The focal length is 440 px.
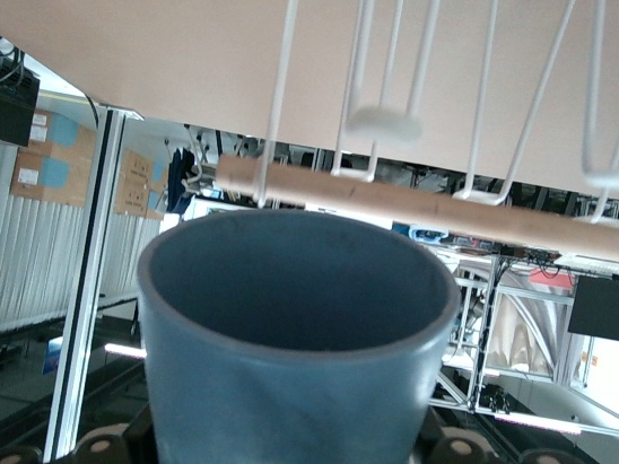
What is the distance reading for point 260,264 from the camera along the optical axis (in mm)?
149

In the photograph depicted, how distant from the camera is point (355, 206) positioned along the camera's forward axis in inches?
6.38

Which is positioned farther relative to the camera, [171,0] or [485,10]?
[171,0]

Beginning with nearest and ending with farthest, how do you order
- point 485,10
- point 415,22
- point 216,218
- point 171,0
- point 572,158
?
point 216,218 < point 485,10 < point 415,22 < point 171,0 < point 572,158

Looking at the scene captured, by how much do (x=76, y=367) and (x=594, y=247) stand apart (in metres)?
0.81

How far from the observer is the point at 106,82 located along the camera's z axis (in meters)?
0.68

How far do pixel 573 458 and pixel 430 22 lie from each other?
316 millimetres

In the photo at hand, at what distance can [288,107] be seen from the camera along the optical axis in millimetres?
638

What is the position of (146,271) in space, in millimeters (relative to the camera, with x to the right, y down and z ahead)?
(-40, 10, 109)

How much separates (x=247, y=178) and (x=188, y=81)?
1.626ft

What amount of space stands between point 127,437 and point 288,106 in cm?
56.6

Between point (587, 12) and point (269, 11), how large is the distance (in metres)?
0.24

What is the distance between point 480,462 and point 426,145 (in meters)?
0.65

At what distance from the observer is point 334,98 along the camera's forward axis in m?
0.57

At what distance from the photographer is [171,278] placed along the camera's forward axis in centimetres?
12.5

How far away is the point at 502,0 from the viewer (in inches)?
12.04

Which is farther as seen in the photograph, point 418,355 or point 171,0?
point 171,0

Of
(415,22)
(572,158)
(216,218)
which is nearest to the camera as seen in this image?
(216,218)

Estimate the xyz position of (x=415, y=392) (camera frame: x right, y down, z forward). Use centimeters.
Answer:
(2.5, 3.8, 10.1)

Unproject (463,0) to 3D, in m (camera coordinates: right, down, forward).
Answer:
(0.110, -0.165, 0.313)

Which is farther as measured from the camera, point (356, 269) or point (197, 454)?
point (356, 269)

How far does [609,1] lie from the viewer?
287mm

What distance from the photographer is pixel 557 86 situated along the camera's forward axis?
0.42 m
